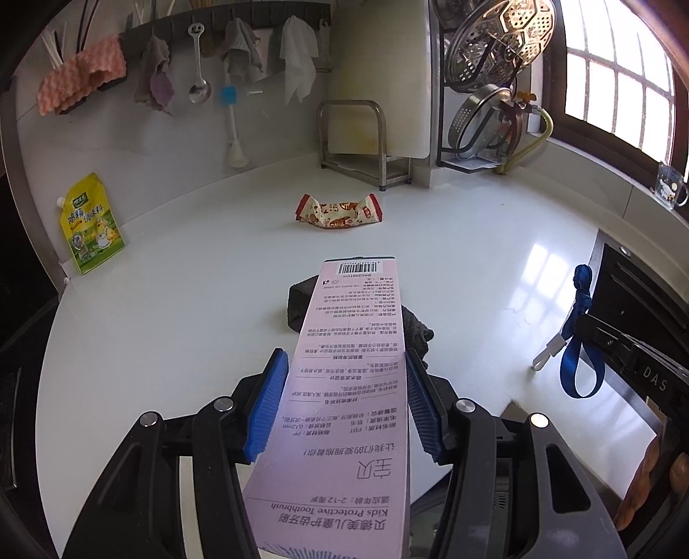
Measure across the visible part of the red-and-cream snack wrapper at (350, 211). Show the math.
True size ≈ 12.3 cm
Edge pixels: (296, 211), (381, 211)
Apparent size = 381 - 296 = 85 px
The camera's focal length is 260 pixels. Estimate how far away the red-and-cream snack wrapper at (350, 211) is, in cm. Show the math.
Depth = focal length * true size / apparent size = 260 * 12.3 / 85 = 37.6 cm
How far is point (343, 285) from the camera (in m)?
0.152
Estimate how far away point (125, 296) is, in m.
0.282
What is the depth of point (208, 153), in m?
0.438
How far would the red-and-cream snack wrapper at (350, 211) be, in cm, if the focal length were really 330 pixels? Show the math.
Depth = focal length * true size / apparent size = 330 * 12.3 / 85 = 47.8 cm
